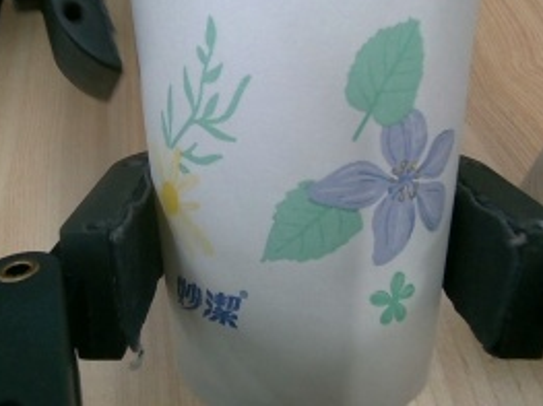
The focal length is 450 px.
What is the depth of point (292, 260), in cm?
6.9
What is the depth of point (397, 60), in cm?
6.2
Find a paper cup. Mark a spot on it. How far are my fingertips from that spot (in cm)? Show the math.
Where the fingertips would meet: pixel (292, 184), depth ≈ 11.2 cm
Paper cup: pixel (304, 9), depth ≈ 5.9 cm
Ahead = object depth − fingertip depth = 5.9 − 11.2 = -5.3 cm
Right of the fingertips ≈ -0.3 cm
Down from the fingertips ≈ -2.6 cm
Straight-line distance = √(ahead² + right² + down²) = √((-5.3)² + (-0.3)² + (-2.6)²) = 5.9 cm
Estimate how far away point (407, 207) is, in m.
0.070
